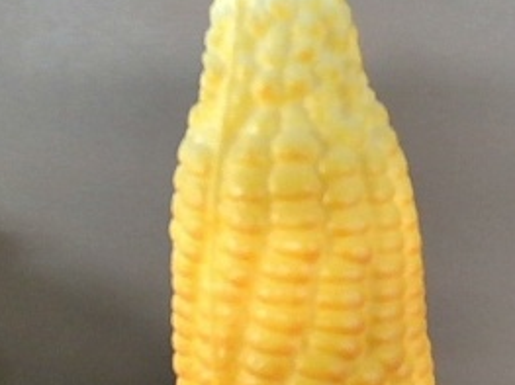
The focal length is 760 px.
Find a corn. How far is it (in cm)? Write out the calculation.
Position in the image: (300, 342)
Opposite edges: (173, 341), (424, 322)
Apparent span = √((424 - 173)² + (341 - 322)²) = 252 px
Physical span ≈ 4.1 cm
Depth = focal length · physical span / apparent span = 760 · 4.1 / 252 = 12.4 cm
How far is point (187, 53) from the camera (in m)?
0.35
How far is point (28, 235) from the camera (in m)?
0.40
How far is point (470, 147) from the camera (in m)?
0.33
